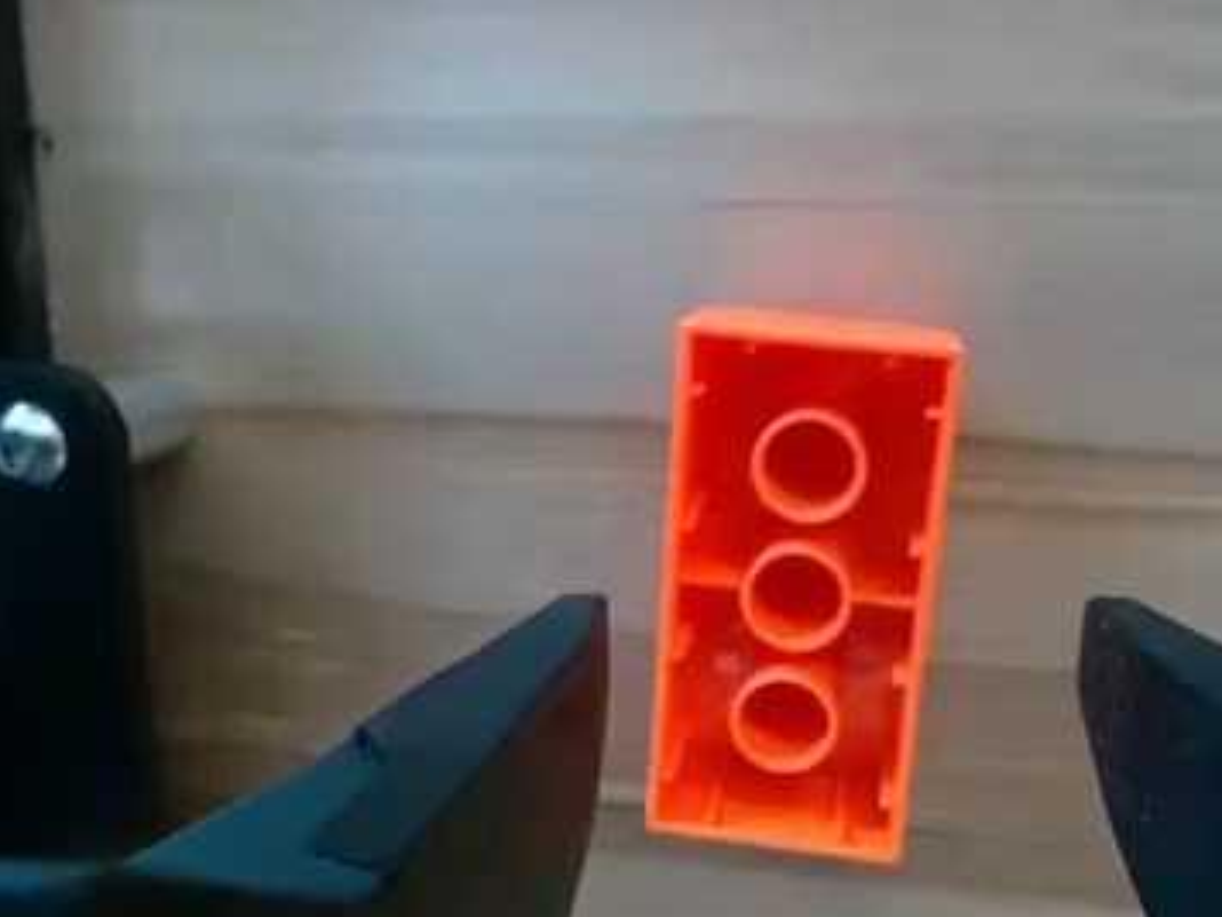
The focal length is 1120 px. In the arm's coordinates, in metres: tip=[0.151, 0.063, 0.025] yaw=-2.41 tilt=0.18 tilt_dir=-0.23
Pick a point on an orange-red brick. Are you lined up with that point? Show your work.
Orange-red brick: at (808, 575)
Going straight down, the gripper lands at: (868, 581)
Offset right in the image: about -0.007 m
Offset up in the image: about 0.001 m
Image right, in the arm's axes = (cos(yaw), sin(yaw)) = (cos(-2.41), sin(-2.41)) = (-0.744, -0.668)
Image up, in the arm's axes = (-sin(yaw), cos(yaw)) = (0.668, -0.744)
Move = offset right * image right + offset up * image up = -0.007 * (-0.744, -0.668) + 0.001 * (0.668, -0.744) = (0.006, 0.004) m
Target = tip + move = (0.151, 0.063) + (0.006, 0.004) = (0.157, 0.067) m
Distance to move = sqrt(0.006^2 + 0.004^2) = 0.007 m
Lined up (within 0.02 m)? 0.007 < 0.02, so yes
